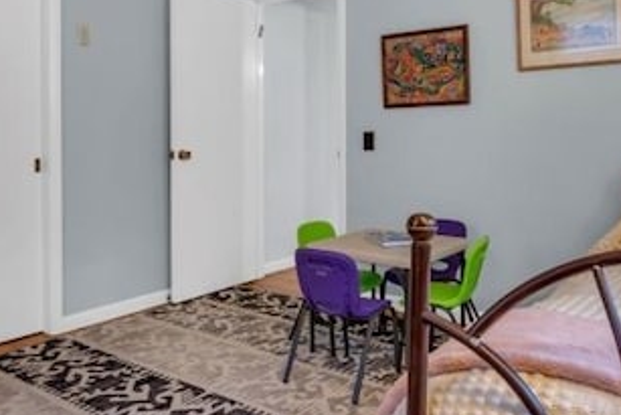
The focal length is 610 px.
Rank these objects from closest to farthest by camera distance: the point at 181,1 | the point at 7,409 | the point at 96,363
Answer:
the point at 7,409
the point at 96,363
the point at 181,1

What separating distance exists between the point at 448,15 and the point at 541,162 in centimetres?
99

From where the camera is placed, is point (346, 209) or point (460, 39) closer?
point (460, 39)

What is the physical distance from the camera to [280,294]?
4.13 m

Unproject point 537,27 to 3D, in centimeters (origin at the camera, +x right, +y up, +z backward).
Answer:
(119, 95, -307)

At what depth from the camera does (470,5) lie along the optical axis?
329cm

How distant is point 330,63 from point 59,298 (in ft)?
10.1

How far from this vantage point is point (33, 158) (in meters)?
3.22

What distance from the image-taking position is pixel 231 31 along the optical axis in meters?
4.04

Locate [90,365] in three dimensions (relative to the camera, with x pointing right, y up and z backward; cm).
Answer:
(-103, -72, -295)

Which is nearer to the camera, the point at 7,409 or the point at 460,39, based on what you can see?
the point at 7,409

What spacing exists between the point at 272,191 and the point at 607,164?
2603 millimetres

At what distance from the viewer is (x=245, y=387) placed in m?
2.68

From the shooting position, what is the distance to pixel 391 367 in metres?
2.88

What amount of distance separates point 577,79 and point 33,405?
9.40ft

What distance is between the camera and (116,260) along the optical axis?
3.65 meters

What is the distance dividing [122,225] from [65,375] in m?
1.05

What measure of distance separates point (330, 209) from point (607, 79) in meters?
3.02

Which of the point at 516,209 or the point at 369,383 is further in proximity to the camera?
the point at 516,209

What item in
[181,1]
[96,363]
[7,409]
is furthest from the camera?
[181,1]

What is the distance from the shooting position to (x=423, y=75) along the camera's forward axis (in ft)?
11.4

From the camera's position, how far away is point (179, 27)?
3.69 meters

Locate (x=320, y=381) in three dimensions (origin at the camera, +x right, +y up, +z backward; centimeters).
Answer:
(4, -73, -273)
